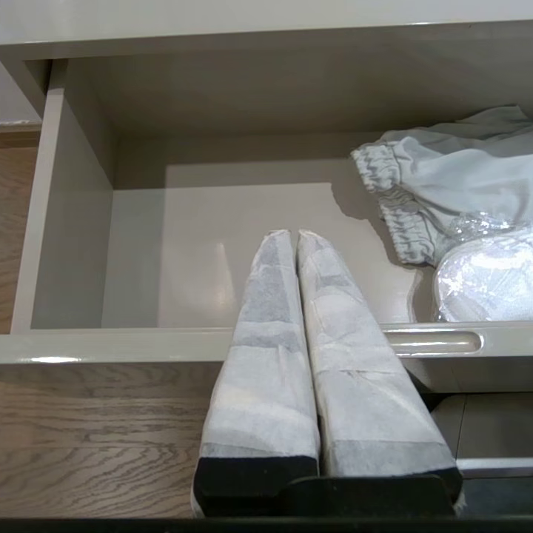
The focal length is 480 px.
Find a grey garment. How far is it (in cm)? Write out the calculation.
Pixel: (471, 176)
Edge pixels: (459, 120), (498, 229)
Apparent span = sqrt((498 - 459)**2 + (229 - 120)**2) = 116 px
Real span ~ 13.1 cm
Depth = focal length * real span / apparent span = 480 * 13.1 / 116 = 54.2 cm
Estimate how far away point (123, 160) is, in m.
0.586
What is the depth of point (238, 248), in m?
0.544
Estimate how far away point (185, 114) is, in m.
0.541
